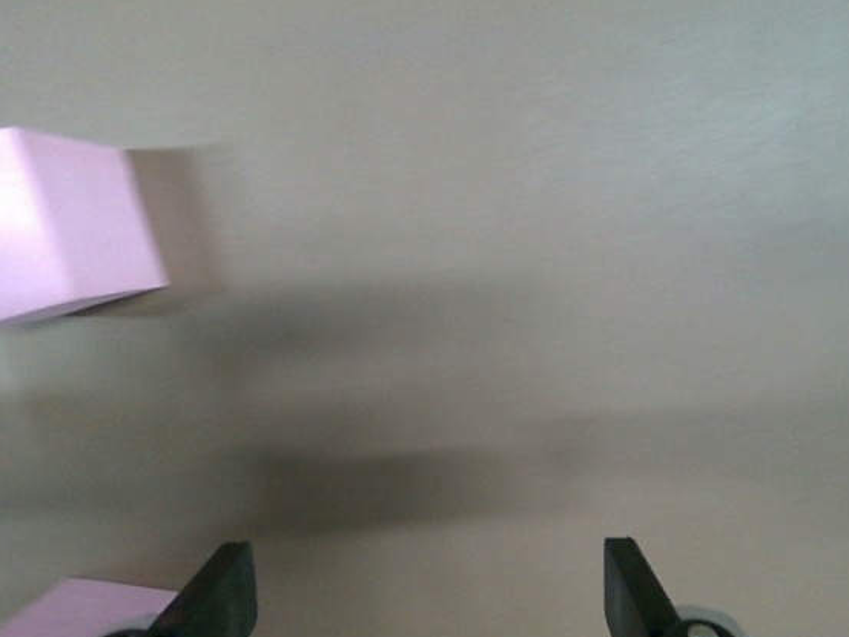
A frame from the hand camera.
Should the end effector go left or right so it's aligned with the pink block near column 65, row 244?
left
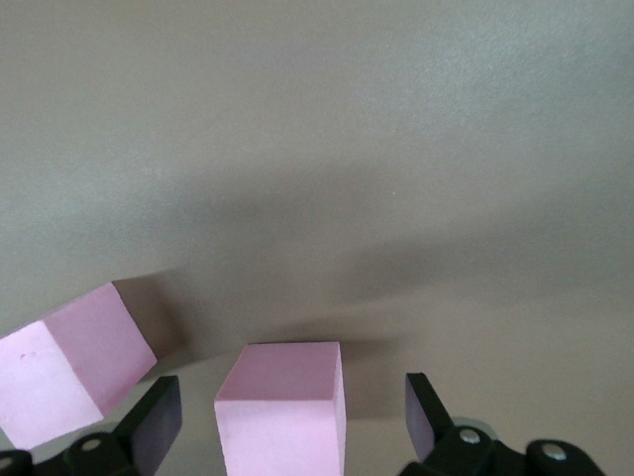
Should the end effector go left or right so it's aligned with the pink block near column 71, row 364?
left
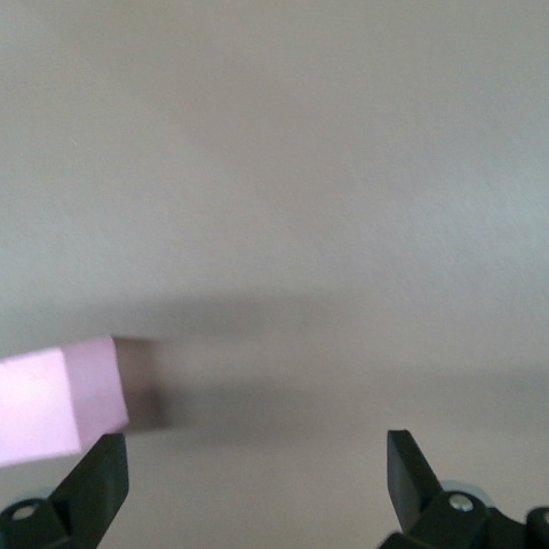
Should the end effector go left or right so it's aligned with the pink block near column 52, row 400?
left
